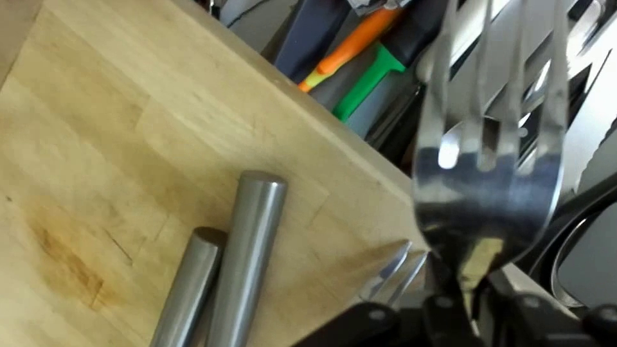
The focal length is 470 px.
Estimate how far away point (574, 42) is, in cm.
32.1
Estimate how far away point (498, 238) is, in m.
0.130
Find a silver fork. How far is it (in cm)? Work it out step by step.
Position in the image: (484, 193)
Opposite edges: (417, 133), (561, 149)
Size in the image = √((561 − 417)² + (149 − 133)²) = 145 px
Real size ≈ 3.8 cm
Distance from the camera = focal length × real size ÷ size in the image = 470 × 3.8 ÷ 145 = 12.3 cm
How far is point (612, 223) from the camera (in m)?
0.339
